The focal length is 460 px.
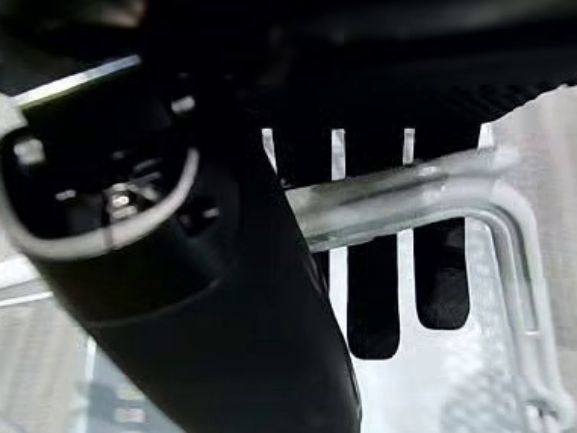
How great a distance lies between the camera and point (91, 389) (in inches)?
11.24

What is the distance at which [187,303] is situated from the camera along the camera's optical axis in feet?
0.20

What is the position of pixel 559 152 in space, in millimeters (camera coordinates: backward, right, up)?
(-708, 440, 106)

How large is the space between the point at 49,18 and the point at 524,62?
0.182 ft

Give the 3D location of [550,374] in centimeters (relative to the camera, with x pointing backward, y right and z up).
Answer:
(-14.9, 9.4, -5.7)

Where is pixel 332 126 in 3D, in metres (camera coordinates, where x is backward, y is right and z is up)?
(-0.078, 0.008, 0.015)

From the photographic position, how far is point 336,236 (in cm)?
9.4

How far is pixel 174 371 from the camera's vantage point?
6.7 centimetres

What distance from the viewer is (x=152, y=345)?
0.07m

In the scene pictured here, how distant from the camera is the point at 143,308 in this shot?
62 millimetres

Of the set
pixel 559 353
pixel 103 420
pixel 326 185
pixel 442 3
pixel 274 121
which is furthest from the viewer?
pixel 559 353

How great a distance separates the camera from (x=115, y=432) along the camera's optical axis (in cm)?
29.1

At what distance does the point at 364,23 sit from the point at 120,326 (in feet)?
0.16

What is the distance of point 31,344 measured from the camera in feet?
2.86

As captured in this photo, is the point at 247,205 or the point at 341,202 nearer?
the point at 247,205

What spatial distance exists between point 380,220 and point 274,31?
4.8 centimetres

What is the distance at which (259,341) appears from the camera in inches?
2.69

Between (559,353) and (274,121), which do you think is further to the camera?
(559,353)

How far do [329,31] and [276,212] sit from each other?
1.00 inches

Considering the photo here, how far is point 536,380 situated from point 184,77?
15.6 centimetres

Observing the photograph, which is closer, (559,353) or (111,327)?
(111,327)

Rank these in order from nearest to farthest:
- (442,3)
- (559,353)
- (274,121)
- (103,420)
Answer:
(442,3) → (274,121) → (103,420) → (559,353)

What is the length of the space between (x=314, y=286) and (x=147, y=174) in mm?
31
